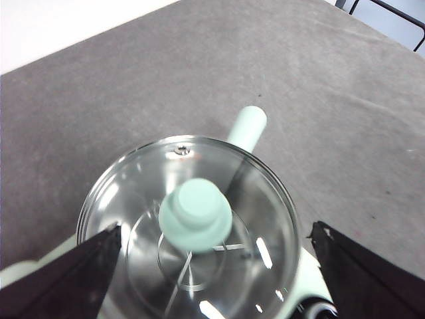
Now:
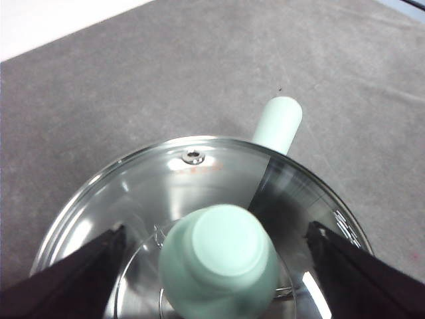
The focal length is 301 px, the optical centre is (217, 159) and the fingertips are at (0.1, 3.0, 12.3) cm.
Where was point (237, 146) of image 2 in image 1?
[214, 144]
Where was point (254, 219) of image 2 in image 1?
[215, 187]
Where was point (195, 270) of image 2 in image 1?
[181, 215]
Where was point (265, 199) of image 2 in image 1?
[229, 181]
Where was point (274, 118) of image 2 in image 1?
[245, 123]
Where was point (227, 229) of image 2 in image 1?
[200, 192]
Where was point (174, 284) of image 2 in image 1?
[169, 225]
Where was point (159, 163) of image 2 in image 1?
[158, 154]
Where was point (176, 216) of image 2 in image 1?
[169, 190]
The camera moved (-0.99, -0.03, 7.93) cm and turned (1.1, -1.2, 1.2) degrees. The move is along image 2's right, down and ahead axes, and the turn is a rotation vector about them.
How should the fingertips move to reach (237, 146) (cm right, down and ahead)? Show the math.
Same point in image 1: (214, 144)
Lens distortion: small
Without the rotation = (214, 144) rotated by (-1.1, 1.2, -1.2) degrees = (220, 150)
Shift in x = 220 - 237 = -17 px
Pixels from centre = 220 - 217 = 3 px
Depth = (focal length * move right - pixels from centre * move ahead) / shift = (301 * (-0.99) - 3 * 7.93) / (-17) = (-297.99 - 23.79) / (-17) = -321.78 / (-17) = 18.9 cm
Right of the camera = (x - centre x) * depth / focal length = (237 - 217) * 18.9 / 301 = 1.3 cm
Down from the camera = (y - centre y) * depth / focal length = (146 - 159) * 18.9 / 301 = -0.8 cm
Offset = (right, down, depth) - fingertips = (1.3, -0.8, 18.9) - (0.1, 3.0, 12.3) = (1.2, -3.8, 6.6) cm
Between the fingers? no
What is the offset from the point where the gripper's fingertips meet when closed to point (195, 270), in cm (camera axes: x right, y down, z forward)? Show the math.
Same point in image 1: (181, 215)
Lens distortion: small
Without the rotation = (181, 215) rotated by (-1.1, 1.2, -1.2) degrees = (188, 222)
Shift in y = 222 - 270 = -48 px
Pixels from centre = 222 - 159 = 63 px
Depth = (focal length * move down - pixels from centre * move ahead) / shift = (301 * (-0.03) - 63 * 7.93) / (-48) = (-9.03 - 499.59) / (-48) = -508.62 / (-48) = 10.6 cm
Right of the camera = (x - centre x) * depth / focal length = (195 - 217) * 10.6 / 301 = -0.8 cm
Down from the camera = (y - centre y) * depth / focal length = (270 - 159) * 10.6 / 301 = 3.9 cm
Offset = (right, down, depth) - fingertips = (-0.8, 3.9, 10.6) - (0.1, 3.0, 12.3) = (-0.9, 0.9, -1.7) cm
Between the fingers? yes
